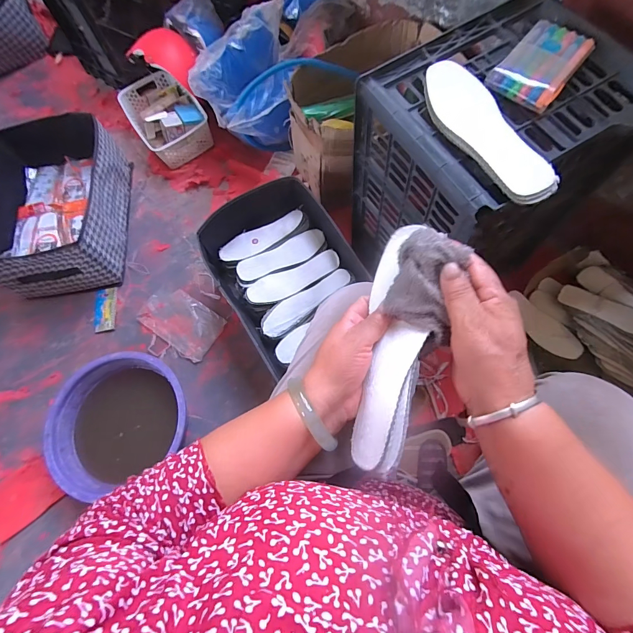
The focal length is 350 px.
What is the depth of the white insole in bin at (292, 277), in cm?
81.3
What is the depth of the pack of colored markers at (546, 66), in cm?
47.2
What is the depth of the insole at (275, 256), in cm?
83.9
